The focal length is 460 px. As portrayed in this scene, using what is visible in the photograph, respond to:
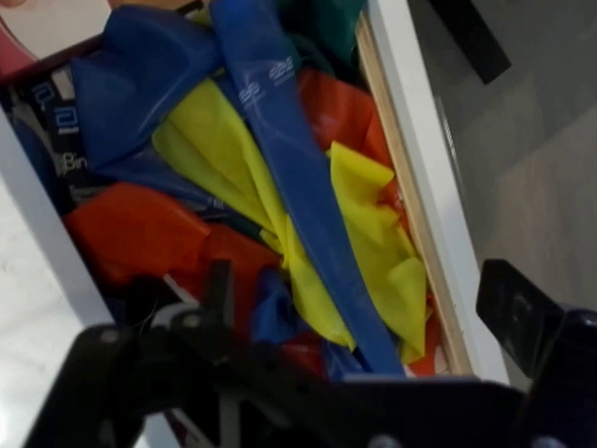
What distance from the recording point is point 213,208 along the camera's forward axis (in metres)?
0.397

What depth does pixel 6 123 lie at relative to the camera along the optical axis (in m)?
0.278

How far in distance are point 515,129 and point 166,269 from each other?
3.669 ft

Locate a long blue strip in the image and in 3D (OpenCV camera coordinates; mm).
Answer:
(302, 175), at (3, -40, 373)

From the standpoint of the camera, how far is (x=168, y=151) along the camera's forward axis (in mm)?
374

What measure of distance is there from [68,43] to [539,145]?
1.220 m

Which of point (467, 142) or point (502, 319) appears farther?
point (467, 142)

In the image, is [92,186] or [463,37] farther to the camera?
[463,37]

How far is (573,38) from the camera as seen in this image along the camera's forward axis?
1176mm

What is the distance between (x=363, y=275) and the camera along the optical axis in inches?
16.28

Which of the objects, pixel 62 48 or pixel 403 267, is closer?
pixel 62 48

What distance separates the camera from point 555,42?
46.25 inches

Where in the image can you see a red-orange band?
(142, 229)

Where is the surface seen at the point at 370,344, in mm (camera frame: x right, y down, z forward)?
(64, 107, 412)

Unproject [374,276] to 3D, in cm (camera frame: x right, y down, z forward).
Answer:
(6.8, 4.8, 41.9)

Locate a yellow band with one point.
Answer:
[216, 155]

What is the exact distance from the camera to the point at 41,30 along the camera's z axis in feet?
1.145

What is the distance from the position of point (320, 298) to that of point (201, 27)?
0.812 ft

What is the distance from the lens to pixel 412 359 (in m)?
0.454

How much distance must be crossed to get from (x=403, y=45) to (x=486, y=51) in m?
0.884
